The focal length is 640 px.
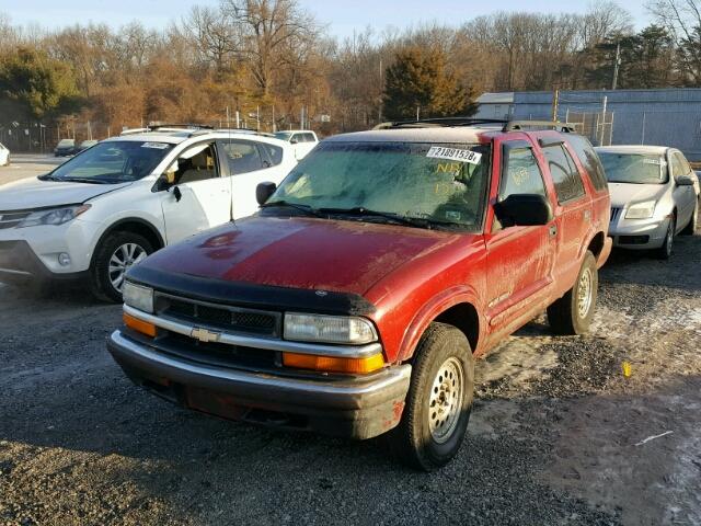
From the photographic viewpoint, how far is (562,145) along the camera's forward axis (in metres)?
5.38

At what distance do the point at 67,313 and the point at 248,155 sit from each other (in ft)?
10.1

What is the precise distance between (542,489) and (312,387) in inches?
54.4

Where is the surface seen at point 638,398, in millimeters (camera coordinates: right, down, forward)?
(2018, 949, 4473)

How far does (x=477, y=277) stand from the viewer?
371 cm

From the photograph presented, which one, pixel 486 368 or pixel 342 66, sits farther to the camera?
pixel 342 66

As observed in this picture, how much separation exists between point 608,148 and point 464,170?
7.55 metres

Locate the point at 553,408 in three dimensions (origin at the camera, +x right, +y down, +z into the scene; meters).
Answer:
(1.37, 0.98, 4.30)

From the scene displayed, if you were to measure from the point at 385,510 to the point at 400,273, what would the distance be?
1.16 m

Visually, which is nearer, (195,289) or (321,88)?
(195,289)

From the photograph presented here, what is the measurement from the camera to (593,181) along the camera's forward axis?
18.9ft

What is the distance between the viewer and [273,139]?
8703 mm

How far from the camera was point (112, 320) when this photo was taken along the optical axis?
6.05 m

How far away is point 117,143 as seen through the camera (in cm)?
760

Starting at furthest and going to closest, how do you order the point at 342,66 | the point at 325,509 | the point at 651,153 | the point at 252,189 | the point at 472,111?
the point at 342,66, the point at 472,111, the point at 651,153, the point at 252,189, the point at 325,509

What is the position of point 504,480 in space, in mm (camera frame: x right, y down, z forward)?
(821, 1160, 3398)

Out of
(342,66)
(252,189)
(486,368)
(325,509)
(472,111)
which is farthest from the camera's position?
(342,66)

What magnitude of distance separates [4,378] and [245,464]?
2274 millimetres

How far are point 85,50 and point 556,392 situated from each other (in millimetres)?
72559

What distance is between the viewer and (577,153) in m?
5.63

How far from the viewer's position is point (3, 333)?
5.69 m

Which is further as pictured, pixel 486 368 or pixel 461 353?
pixel 486 368

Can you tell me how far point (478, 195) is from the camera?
4020 mm
